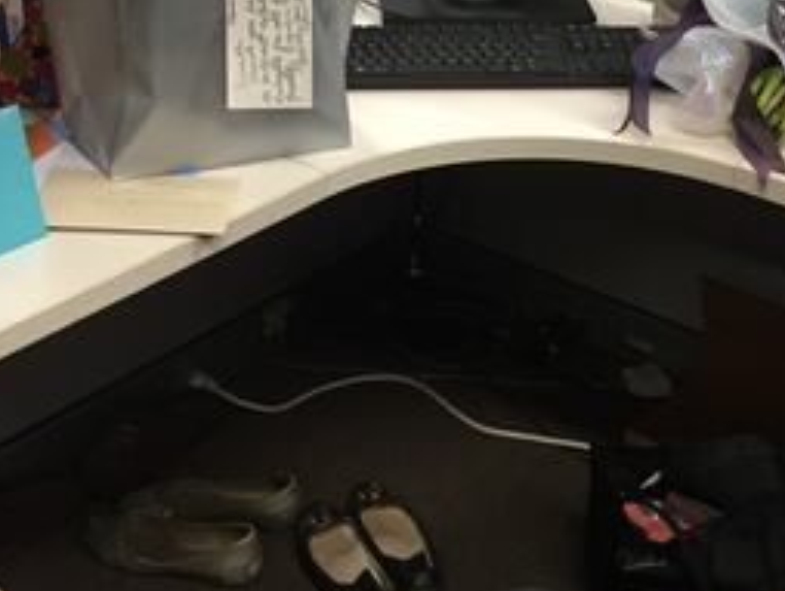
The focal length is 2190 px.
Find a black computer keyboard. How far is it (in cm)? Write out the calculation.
Location: (492, 57)
Edges: (350, 57), (632, 54)
Span in pixels = √((632 - 350)² + (57 - 54)²) = 282 px
Physical span ≈ 31.4 cm
Depth = focal length · physical span / span in pixels = 2190 · 31.4 / 282 = 243.9 cm
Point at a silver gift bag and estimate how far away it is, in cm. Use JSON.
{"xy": [211, 4], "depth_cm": 212.1}
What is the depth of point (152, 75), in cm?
213.3
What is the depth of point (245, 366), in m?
3.244
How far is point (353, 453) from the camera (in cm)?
305.9
